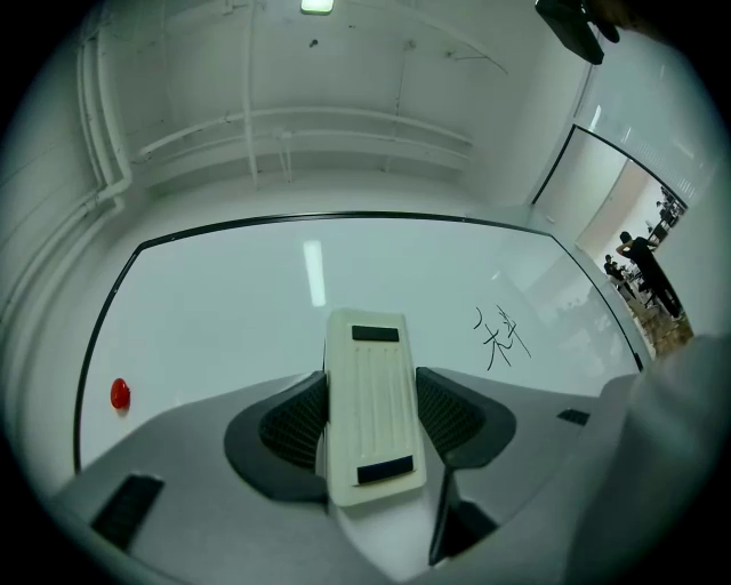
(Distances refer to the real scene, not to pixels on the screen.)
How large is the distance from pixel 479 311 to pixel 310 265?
215 millimetres

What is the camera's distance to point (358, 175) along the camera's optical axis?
1.50m

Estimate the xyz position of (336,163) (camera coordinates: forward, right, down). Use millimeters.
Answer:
(1532, -319, -1317)

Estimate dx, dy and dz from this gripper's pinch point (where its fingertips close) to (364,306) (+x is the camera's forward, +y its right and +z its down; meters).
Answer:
(0.065, -0.010, -0.038)

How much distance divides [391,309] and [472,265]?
168 millimetres

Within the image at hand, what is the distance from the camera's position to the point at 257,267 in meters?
0.18

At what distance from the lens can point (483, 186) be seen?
1555 millimetres

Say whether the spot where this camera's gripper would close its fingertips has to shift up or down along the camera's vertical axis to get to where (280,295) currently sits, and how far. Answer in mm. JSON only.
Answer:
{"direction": "up", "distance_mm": 49}

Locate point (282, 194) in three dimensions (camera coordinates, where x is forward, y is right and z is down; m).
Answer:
(1.075, -0.608, -0.696)

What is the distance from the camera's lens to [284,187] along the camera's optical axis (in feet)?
3.80

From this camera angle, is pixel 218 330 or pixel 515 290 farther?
pixel 515 290

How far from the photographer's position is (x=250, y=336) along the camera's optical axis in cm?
13.7

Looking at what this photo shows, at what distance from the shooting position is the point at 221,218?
2.712 ft

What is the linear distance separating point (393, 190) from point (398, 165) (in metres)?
0.60

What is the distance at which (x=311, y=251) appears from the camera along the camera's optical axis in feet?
0.70

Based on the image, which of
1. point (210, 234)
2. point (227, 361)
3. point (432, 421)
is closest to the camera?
point (432, 421)

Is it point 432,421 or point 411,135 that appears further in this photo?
point 411,135

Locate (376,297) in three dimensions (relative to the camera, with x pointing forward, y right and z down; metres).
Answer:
(0.184, 0.010, 0.007)

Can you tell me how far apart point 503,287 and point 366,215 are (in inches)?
9.96

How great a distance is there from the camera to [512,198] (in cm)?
130.1

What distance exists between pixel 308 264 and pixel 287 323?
0.08 metres

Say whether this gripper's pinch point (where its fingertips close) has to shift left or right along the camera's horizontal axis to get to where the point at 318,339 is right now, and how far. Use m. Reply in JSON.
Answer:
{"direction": "left", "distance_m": 0.051}

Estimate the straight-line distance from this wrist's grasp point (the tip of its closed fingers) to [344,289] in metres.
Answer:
0.10

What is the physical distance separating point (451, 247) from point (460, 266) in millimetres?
46

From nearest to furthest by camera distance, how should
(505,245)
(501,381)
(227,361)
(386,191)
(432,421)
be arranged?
(432,421) → (227,361) → (501,381) → (505,245) → (386,191)

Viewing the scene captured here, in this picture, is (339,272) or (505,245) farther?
(505,245)

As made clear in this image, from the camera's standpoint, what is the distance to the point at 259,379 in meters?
0.12
